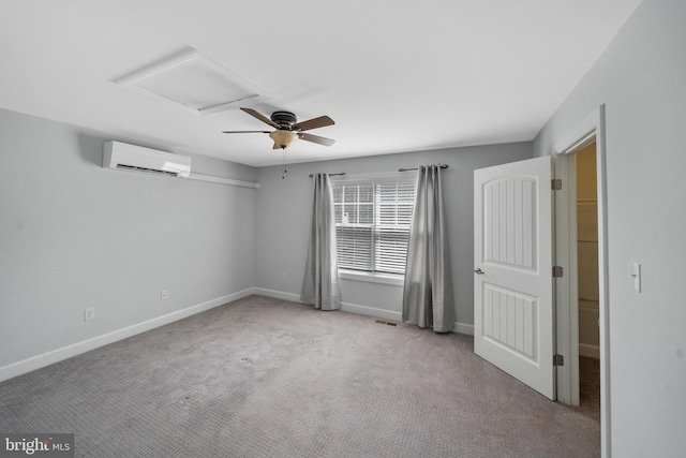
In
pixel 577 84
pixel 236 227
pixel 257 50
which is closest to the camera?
pixel 257 50

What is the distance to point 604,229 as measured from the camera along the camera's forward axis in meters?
1.45

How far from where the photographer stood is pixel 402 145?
11.4 ft

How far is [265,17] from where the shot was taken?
1.28 meters

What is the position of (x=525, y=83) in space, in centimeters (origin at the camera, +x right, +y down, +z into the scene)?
(124, -99, 188)

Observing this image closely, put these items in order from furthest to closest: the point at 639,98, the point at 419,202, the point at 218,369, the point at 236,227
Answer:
the point at 236,227
the point at 419,202
the point at 218,369
the point at 639,98

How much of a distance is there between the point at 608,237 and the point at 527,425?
1.42 metres

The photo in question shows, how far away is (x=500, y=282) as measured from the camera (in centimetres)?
270

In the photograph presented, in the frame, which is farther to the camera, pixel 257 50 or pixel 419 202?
pixel 419 202

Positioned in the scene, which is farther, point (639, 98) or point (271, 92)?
point (271, 92)

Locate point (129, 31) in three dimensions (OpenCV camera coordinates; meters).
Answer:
(-1.07, -0.99, 1.39)

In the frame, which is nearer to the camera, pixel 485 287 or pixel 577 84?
pixel 577 84

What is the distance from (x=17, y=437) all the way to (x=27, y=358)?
3.54 ft

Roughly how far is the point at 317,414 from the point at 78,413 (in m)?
1.73

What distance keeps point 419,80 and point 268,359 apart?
2808mm

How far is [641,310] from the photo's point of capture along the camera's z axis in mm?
1160

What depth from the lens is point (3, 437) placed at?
70.5 inches

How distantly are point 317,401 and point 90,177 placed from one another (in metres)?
3.23

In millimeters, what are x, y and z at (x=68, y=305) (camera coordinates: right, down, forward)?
(-2786, 771, 2803)

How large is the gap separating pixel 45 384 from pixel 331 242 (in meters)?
3.23

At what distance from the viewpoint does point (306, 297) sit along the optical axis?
14.8ft

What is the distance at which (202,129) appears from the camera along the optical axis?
290 cm

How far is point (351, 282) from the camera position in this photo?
4281mm
